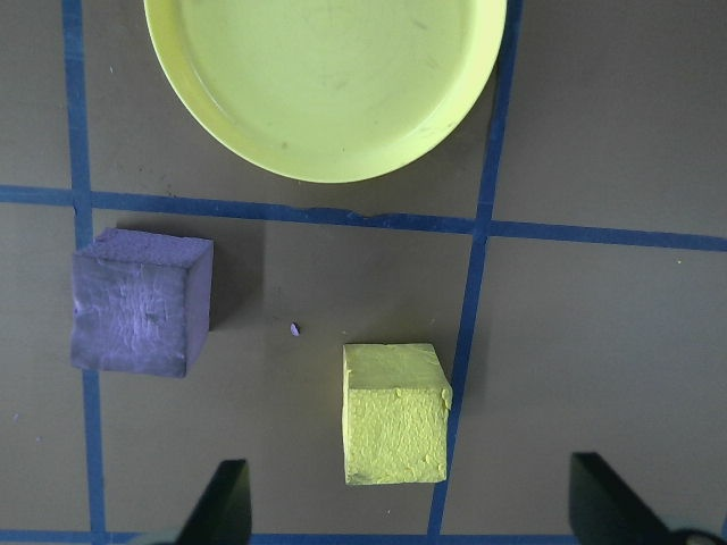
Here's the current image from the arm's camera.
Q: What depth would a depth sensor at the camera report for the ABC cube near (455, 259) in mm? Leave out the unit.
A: Can't see any ABC cube.
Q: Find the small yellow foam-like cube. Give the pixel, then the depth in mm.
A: (395, 414), 291 mm
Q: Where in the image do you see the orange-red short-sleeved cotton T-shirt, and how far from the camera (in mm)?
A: Orange-red short-sleeved cotton T-shirt not visible.
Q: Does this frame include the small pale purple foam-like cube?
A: Yes.
